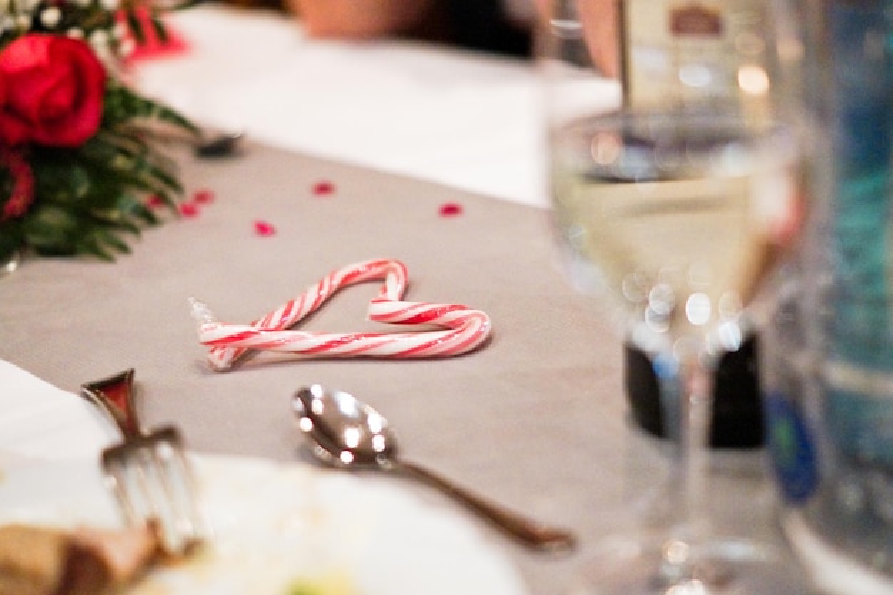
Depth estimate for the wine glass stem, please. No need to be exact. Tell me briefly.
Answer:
Roughly 522 mm.
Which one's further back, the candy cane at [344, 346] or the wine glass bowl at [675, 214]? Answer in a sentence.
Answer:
The candy cane is farther.
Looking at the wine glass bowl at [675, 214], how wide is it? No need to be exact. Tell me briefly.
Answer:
Close to 73 mm.
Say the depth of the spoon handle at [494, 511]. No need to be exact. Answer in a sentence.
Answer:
I'd say 556 mm.
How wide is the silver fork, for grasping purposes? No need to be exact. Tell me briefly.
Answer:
About 28 mm across.
